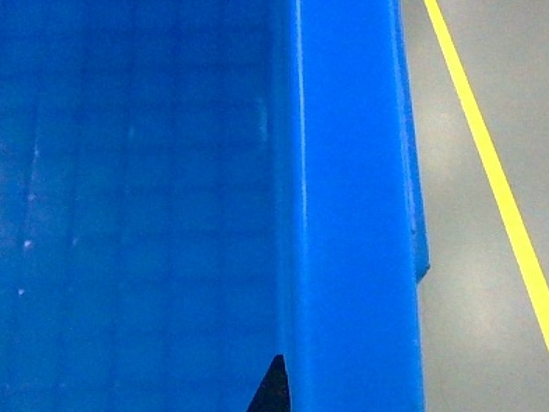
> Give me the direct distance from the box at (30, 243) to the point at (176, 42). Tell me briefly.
Best guess: 118 mm.
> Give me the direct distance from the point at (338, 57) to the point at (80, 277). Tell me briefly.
Best guess: 187 mm.
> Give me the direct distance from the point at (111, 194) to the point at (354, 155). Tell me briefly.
Best guess: 193 mm.
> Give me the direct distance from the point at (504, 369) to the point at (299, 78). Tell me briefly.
Best guess: 1339 mm.
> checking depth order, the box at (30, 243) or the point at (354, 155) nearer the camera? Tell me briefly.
the point at (354, 155)
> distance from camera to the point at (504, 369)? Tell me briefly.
Estimated at 1246 mm.
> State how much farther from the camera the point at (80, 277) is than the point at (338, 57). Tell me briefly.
Approximately 155 mm.
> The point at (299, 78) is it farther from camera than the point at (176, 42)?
No.
